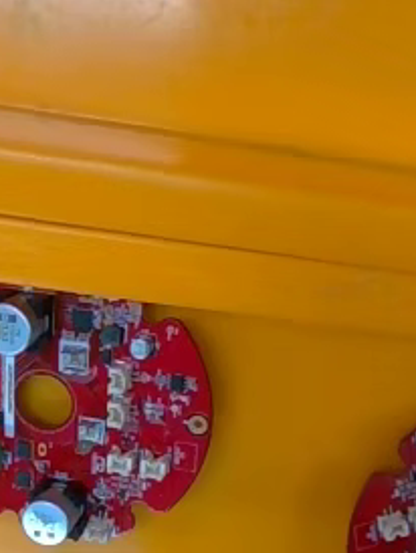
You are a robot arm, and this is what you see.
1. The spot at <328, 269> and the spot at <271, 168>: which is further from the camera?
The spot at <271, 168>
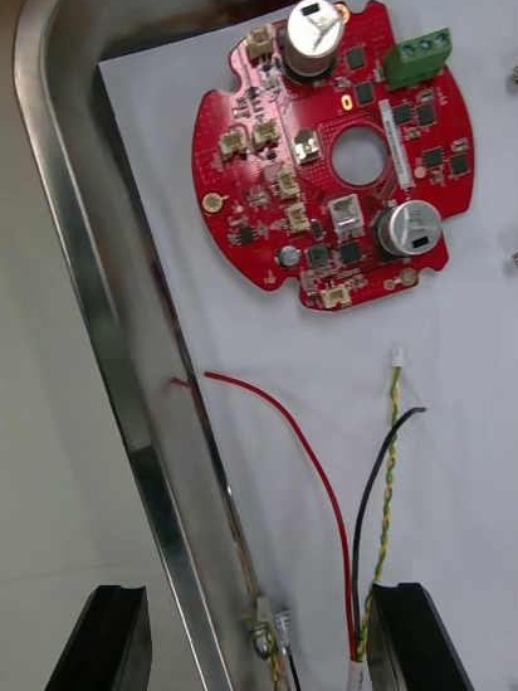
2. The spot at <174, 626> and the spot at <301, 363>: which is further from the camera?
The spot at <174, 626>
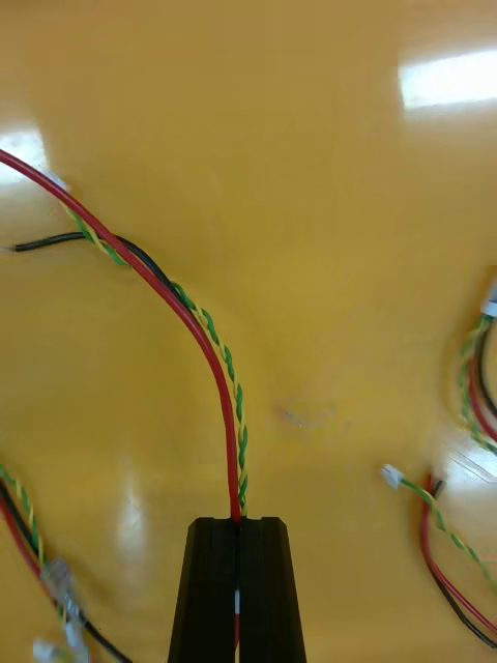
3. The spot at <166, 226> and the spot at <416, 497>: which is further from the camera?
The spot at <416, 497>
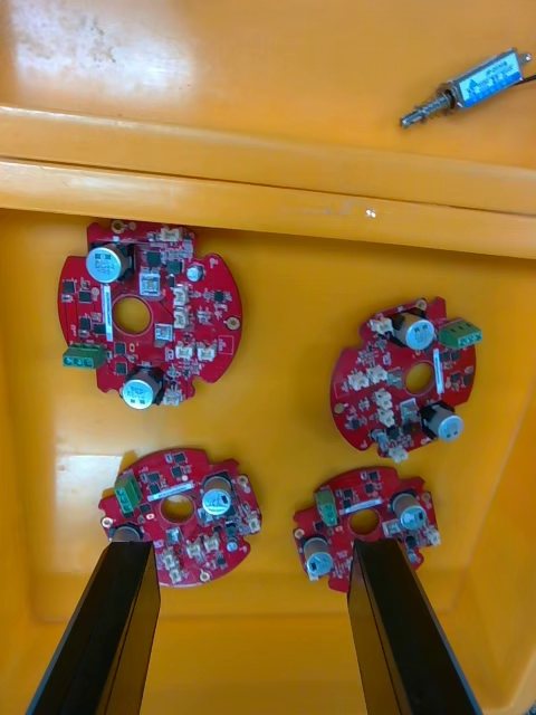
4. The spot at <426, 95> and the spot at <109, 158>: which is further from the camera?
The spot at <426, 95>
